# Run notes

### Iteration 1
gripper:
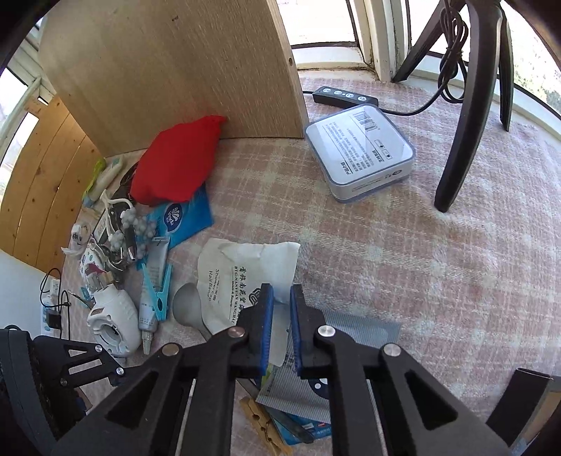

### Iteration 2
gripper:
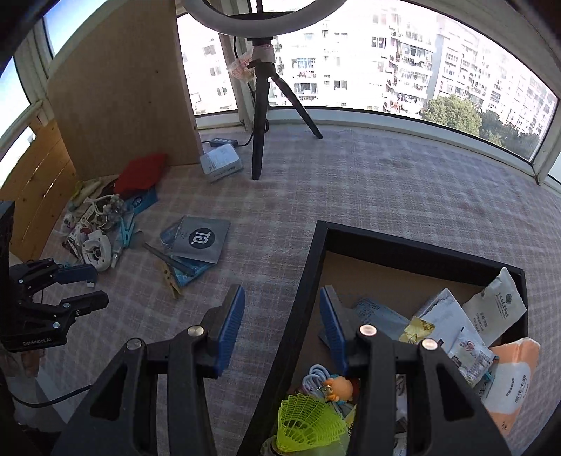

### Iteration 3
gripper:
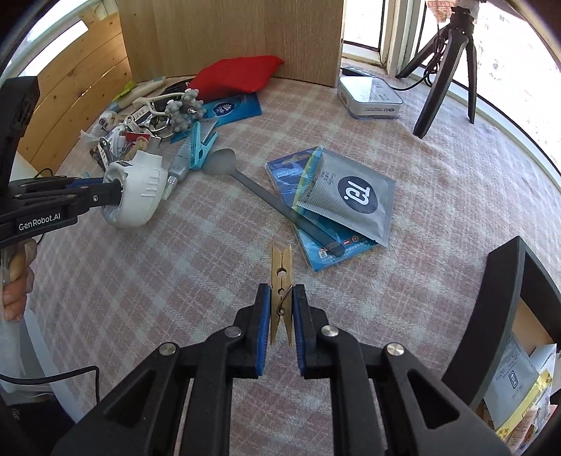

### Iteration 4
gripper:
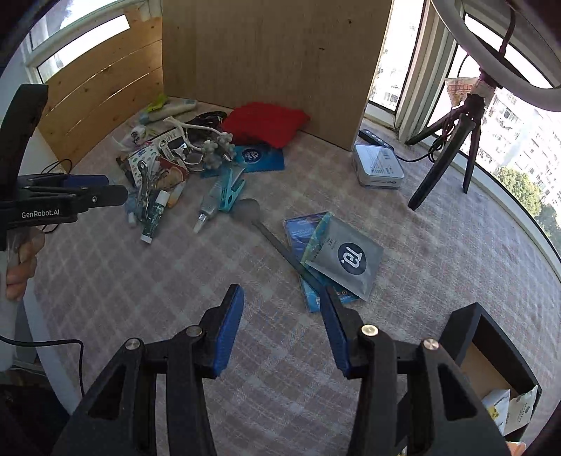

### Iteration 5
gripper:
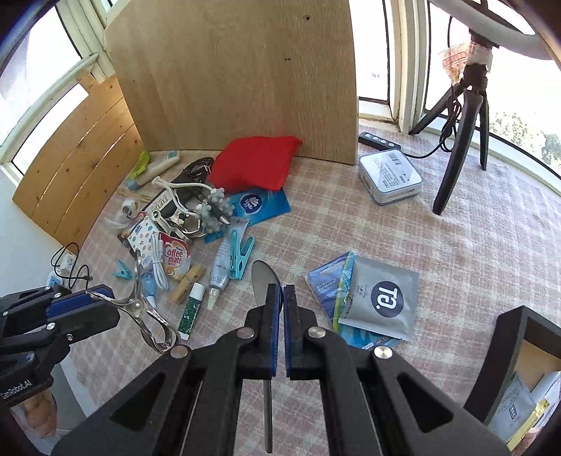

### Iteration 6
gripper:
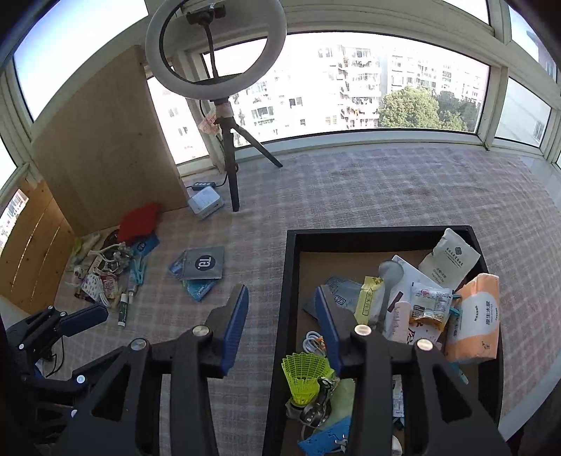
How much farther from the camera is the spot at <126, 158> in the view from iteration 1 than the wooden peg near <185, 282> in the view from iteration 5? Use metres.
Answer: 0.084
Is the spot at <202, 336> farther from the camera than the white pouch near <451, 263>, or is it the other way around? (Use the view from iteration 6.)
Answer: white pouch near <451, 263>
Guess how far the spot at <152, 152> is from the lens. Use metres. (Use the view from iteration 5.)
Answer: 0.481
